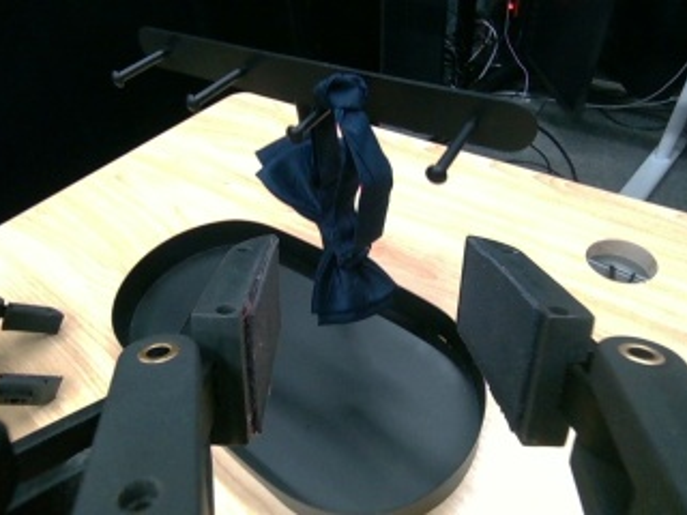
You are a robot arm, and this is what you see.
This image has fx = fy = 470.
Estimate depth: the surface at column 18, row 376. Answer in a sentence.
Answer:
From the viewpoint of this photo, the surface at column 18, row 376 is 12.1 inches away.
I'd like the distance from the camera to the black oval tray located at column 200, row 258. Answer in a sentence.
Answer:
The distance between the lens and the black oval tray located at column 200, row 258 is 16.6 inches.
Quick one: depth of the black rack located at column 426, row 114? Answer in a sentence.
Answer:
The image puts the black rack located at column 426, row 114 at a depth of 8.3 inches.
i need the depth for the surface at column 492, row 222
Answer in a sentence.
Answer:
Looking through the camera, the surface at column 492, row 222 is about 16.5 inches away.
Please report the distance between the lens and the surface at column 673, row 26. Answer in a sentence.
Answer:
The surface at column 673, row 26 lies at roughly 59.9 inches from the camera.
